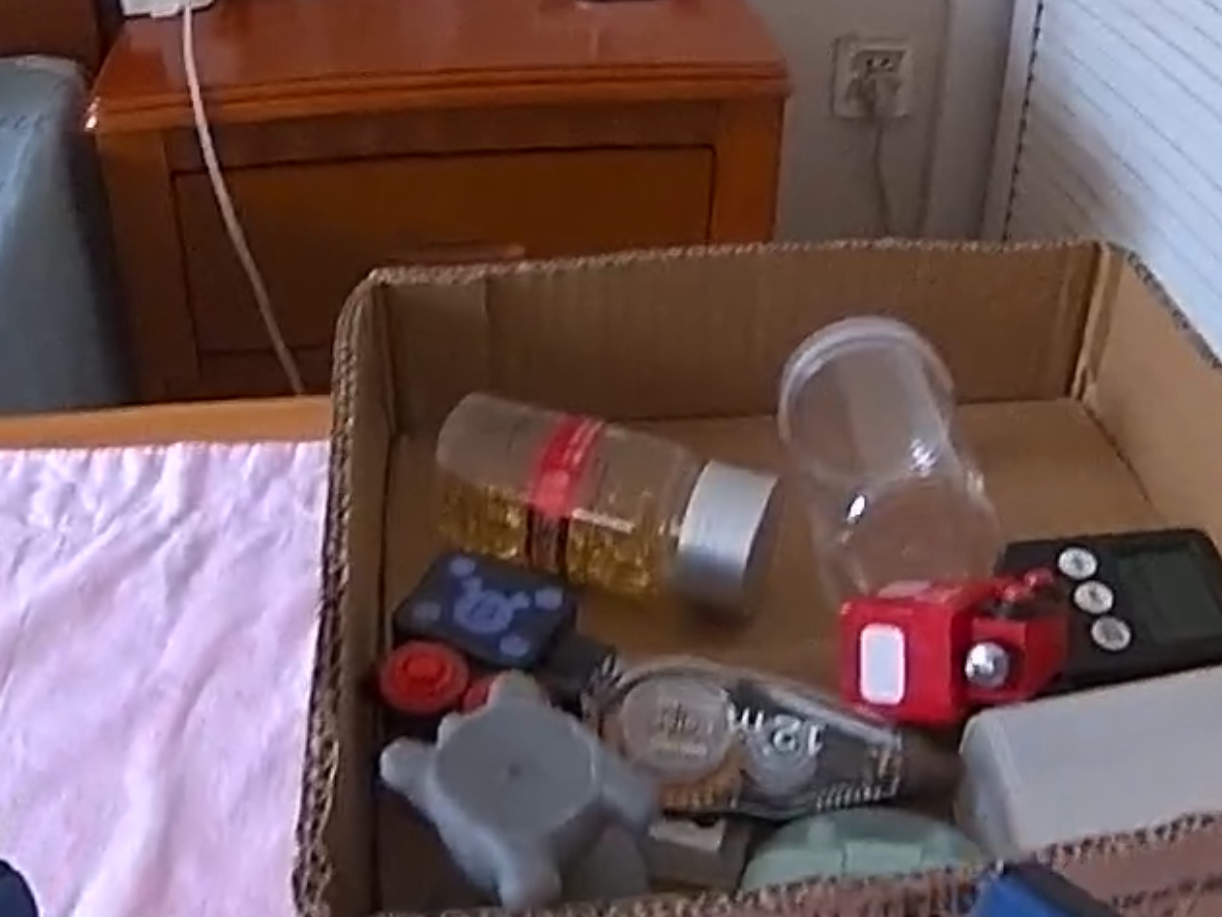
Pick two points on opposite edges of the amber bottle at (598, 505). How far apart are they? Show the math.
Actual size ≈ 9.1 cm
Edges: (436, 465), (768, 548)
Size in the image = √((768 − 436)² + (548 − 465)²) = 342 px
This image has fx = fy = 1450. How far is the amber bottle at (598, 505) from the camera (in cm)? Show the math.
Distance = focal length × actual size / size in the image = 1450 × 9.1 / 342 = 38.6 cm
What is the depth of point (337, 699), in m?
0.292
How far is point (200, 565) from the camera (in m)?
0.434
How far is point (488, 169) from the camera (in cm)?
94.2
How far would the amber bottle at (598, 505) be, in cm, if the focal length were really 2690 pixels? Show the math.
Distance = focal length × actual size / size in the image = 2690 × 9.1 / 342 = 71.6 cm
